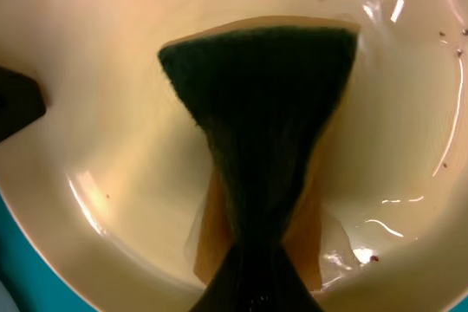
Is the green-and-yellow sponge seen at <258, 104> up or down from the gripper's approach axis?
Shift up.

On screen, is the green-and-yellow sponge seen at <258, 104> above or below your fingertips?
The green-and-yellow sponge seen at <258, 104> appears above the fingertips in the 2D image.

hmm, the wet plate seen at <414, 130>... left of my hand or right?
Easy: right.

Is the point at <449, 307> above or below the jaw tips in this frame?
The point at <449, 307> appears below the jaw tips in the frame.

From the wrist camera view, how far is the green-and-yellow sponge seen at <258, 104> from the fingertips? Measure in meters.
Estimated at 0.051 m.

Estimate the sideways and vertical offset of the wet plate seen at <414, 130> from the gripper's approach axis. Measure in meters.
The gripper should go 0.049 m right and 0.042 m up.

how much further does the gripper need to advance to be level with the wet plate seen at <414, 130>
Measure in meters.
That'd be 0.011 m.

